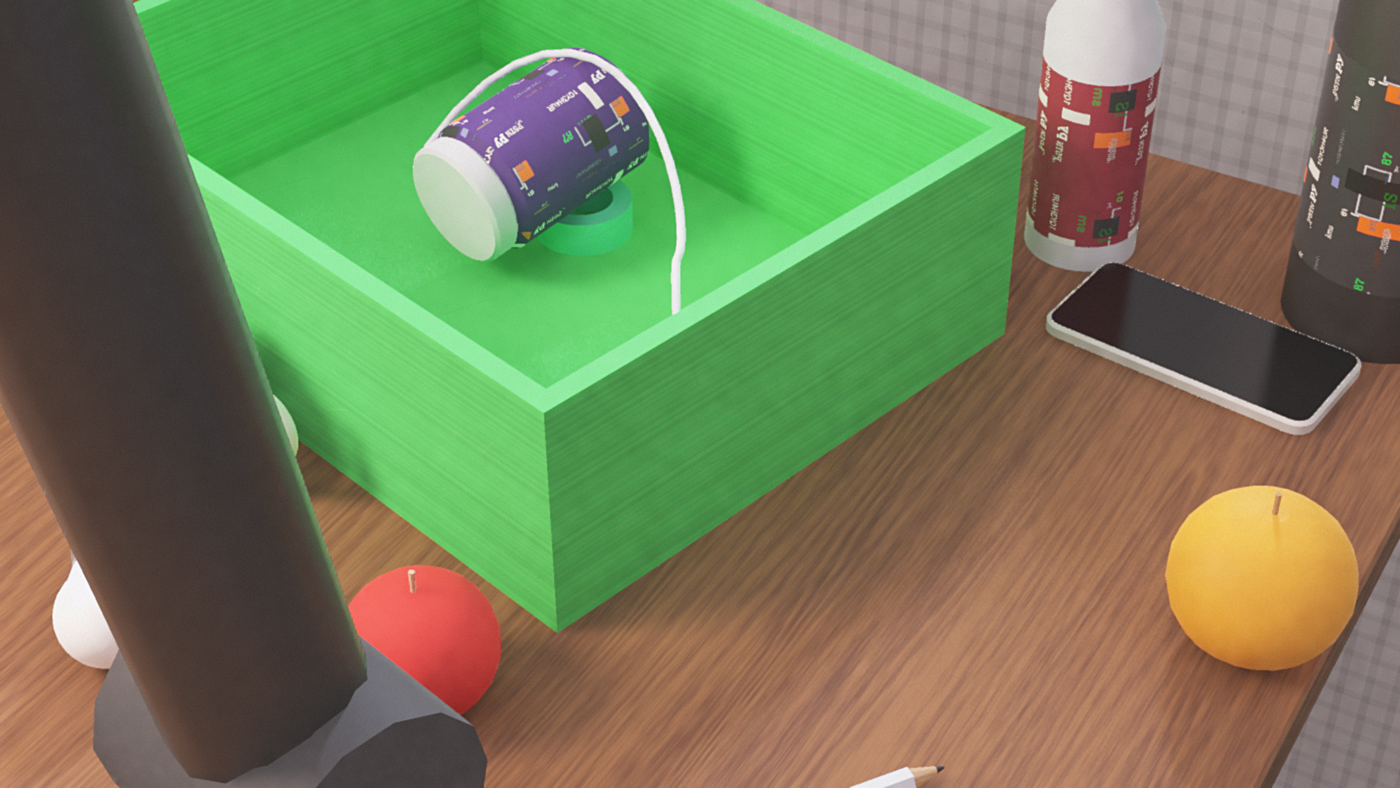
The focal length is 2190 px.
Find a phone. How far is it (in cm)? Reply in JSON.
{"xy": [1205, 347], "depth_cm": 107.1}
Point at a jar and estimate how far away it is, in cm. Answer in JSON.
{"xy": [530, 156], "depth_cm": 108.0}
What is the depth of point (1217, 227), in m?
1.17
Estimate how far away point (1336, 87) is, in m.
1.01
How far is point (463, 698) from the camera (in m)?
0.86
